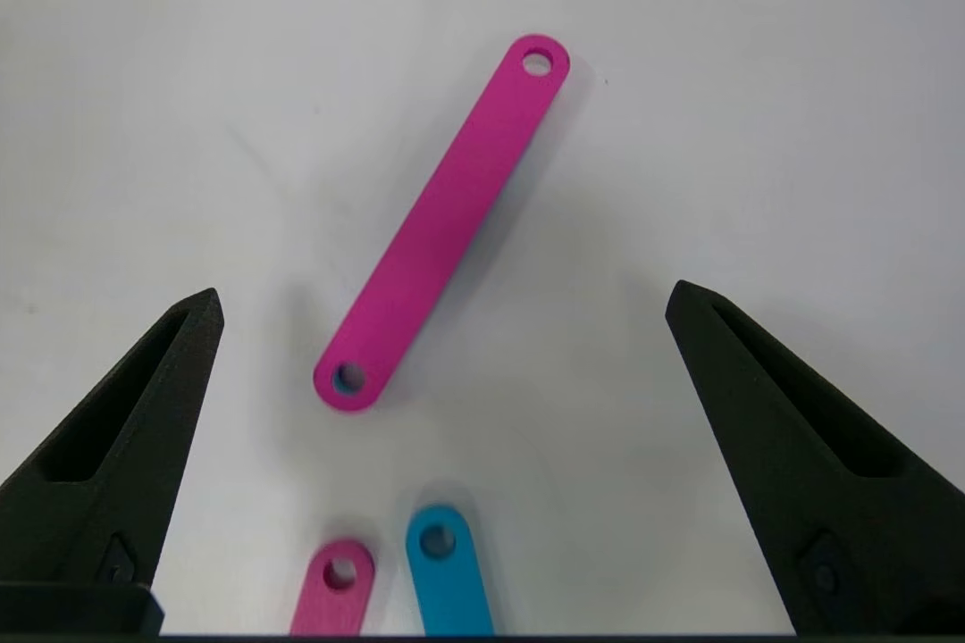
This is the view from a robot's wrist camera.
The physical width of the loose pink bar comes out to 0.02 m.
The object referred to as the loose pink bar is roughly 0.13 m long.
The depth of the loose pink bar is 0.17 m.
